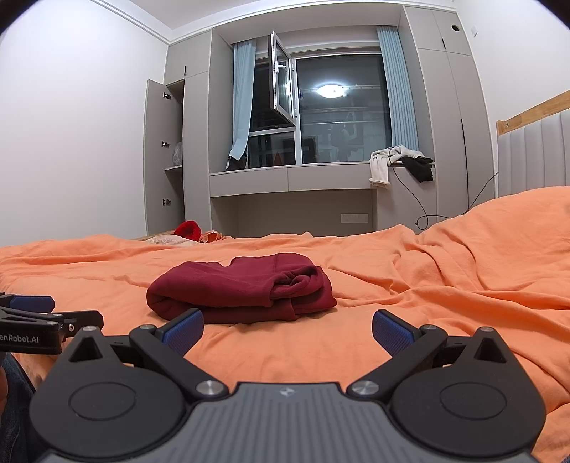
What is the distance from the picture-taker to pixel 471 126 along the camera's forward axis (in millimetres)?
1551

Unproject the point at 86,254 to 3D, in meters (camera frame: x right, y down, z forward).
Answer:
(-0.661, 0.014, 0.676)

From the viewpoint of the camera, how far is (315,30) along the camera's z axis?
2.05 meters

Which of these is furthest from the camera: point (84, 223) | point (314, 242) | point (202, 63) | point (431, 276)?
point (202, 63)

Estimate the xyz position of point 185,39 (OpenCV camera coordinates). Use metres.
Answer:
(-1.084, -2.197, 1.945)

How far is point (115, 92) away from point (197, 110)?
79.4 centimetres

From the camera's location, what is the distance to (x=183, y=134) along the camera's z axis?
6.937 ft

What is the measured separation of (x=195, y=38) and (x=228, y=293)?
113.47 inches

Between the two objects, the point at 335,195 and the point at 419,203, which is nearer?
the point at 419,203

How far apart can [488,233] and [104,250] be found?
1.10 meters

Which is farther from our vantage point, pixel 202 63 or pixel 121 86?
pixel 202 63

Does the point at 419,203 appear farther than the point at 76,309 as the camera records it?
Yes

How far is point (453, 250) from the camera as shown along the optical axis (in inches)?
18.28

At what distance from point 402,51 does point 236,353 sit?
2.93 meters

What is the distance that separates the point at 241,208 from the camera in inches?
103.30

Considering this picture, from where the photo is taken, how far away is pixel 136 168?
6.395 feet

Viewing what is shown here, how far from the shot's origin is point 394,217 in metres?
1.82

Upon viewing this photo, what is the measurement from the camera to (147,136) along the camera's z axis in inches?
78.66

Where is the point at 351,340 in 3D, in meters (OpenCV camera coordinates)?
(0.060, 0.087, 0.242)

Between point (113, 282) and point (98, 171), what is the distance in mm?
1710

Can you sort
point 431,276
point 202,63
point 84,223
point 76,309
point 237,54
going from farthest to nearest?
point 237,54
point 202,63
point 84,223
point 431,276
point 76,309

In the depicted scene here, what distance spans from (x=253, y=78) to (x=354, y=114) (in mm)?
1183

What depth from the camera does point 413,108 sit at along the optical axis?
6.603 feet
